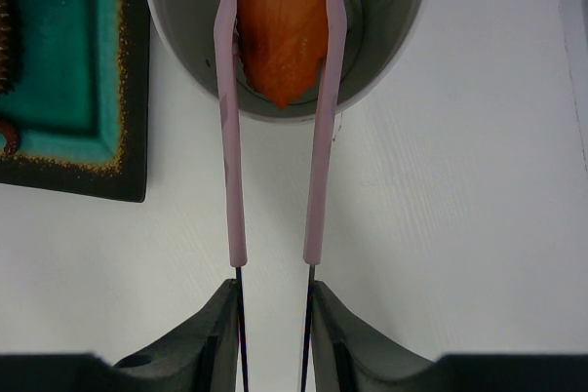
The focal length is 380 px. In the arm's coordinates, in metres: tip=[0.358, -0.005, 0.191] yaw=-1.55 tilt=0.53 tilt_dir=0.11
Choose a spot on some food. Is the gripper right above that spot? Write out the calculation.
Food: at (283, 33)
Going straight down, the gripper lands at: (289, 189)
Gap right in the image ≈ 0.005 m
Gap up in the image ≈ 0.089 m
Image right, in the arm's axes = (cos(yaw), sin(yaw)) = (cos(-1.55), sin(-1.55)) = (0.021, -1.000)
Image up, in the arm's axes = (-sin(yaw), cos(yaw)) = (1.000, 0.021)
Move = gap right × image right + gap up × image up = 0.005 × (0.021, -1.000) + 0.089 × (1.000, 0.021) = (0.089, -0.003) m
New position = tip + move = (0.358, -0.005) + (0.089, -0.003) = (0.447, -0.008) m
Length of the move = √(0.089² + (-0.003)²) = 0.089 m
Lined up (within 0.02 m)? 0.089 ≥ 0.02, so no
